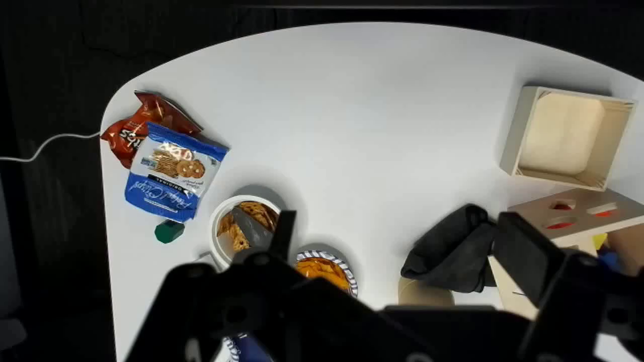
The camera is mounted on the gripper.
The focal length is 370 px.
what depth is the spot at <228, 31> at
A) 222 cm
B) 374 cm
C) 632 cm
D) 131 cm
D

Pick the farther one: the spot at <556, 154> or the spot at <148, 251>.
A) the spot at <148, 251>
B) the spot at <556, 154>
A

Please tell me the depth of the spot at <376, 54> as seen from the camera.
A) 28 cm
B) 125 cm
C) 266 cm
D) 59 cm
D

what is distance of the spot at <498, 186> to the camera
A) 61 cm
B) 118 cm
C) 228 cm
A

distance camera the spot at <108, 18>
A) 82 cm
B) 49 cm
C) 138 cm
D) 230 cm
C

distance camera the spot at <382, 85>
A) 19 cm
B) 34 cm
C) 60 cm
C

